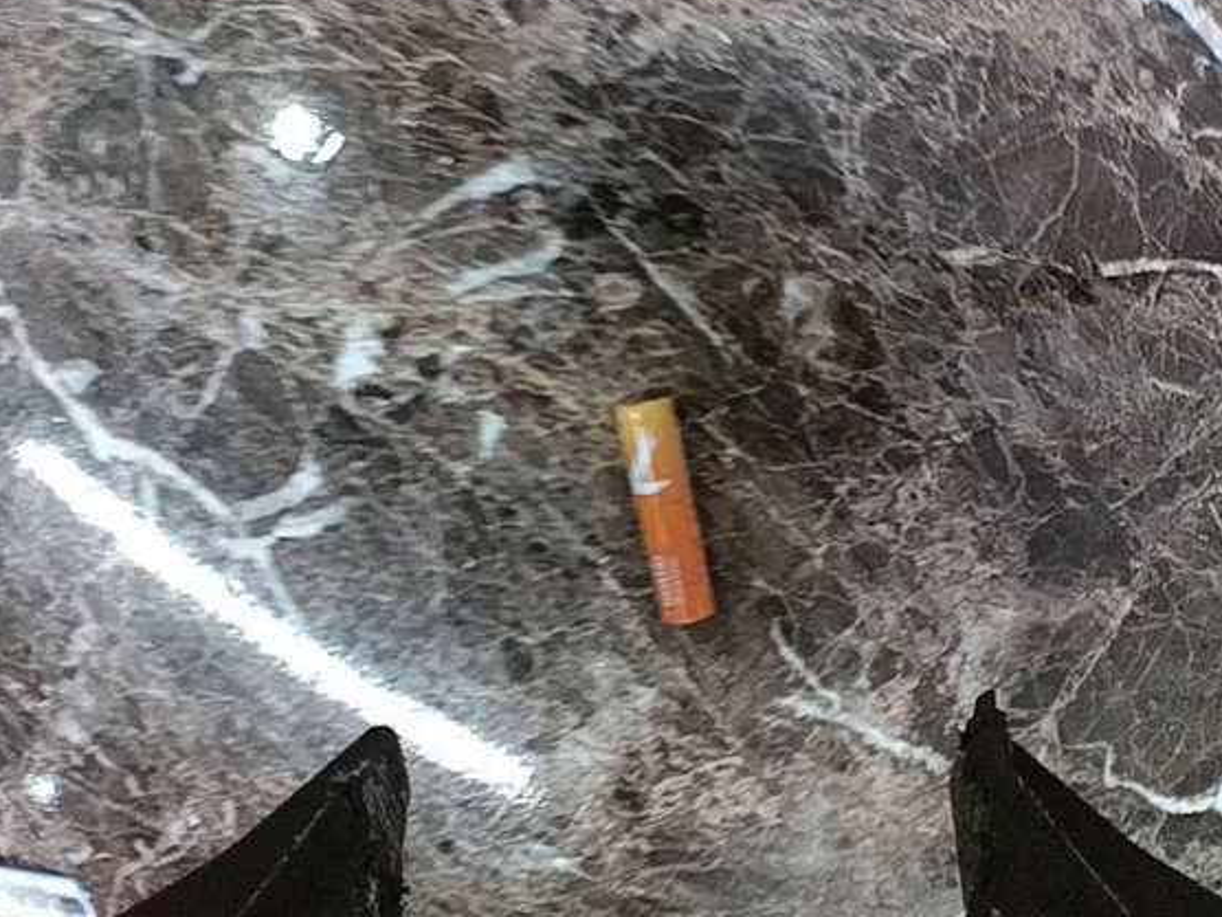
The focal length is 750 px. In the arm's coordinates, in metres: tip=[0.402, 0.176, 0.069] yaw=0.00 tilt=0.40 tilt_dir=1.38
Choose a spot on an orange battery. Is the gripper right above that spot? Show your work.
Orange battery: at (660, 482)
Going straight down, the gripper lands at: (659, 631)
Offset right in the image: about 0.000 m
Offset up in the image: about 0.033 m
Image right, in the arm's axes = (cos(yaw), sin(yaw)) = (cos(0.00), sin(0.00)) = (1.000, 0.000)
Image up, in the arm's axes = (-sin(yaw), cos(yaw)) = (0.000, 1.000)
Move = offset right * image right + offset up * image up = 0.000 * (1.000, 0.000) + 0.033 * (0.000, 1.000) = (0.000, 0.033) m
Goal = tip + move = (0.402, 0.176) + (0.000, 0.033) = (0.402, 0.209) m
Distance to move = sqrt(0.000^2 + 0.033^2) = 0.033 m
Lined up (within 0.02 m)? 0.033 >= 0.02, so no
